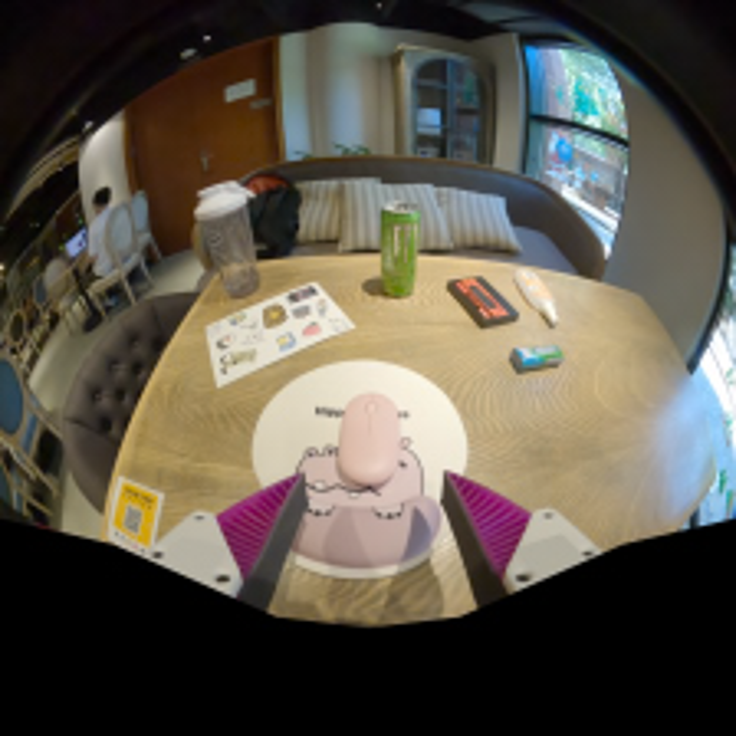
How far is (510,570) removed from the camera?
0.062m

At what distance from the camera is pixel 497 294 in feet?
1.459

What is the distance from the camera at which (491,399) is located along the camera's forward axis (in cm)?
32.6

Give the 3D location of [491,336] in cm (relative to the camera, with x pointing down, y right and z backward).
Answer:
(-4.5, 18.1, -39.7)

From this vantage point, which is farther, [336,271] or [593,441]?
[336,271]

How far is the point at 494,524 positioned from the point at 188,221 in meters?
3.641

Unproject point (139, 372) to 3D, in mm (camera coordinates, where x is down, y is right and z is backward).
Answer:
(15, -612, -584)

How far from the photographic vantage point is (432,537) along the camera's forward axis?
21.9 cm

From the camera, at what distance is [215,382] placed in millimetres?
355

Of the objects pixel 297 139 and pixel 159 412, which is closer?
pixel 159 412

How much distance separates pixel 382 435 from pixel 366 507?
74 millimetres

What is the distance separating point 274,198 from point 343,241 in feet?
1.559

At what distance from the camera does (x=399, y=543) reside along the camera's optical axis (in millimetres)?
212

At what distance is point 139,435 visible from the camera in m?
0.296

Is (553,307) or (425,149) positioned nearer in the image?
(553,307)

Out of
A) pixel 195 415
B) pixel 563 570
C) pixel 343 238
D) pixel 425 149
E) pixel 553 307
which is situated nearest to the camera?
pixel 563 570

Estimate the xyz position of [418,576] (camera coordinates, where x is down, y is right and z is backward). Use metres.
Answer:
(0.185, 0.045, -0.201)

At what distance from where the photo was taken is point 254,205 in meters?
1.138

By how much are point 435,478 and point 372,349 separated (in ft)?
0.624

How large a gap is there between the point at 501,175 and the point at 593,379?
132.4cm

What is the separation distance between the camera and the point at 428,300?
0.457 metres

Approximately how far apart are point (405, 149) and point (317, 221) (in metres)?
1.476

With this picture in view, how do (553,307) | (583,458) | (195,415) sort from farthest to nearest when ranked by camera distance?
(553,307), (195,415), (583,458)
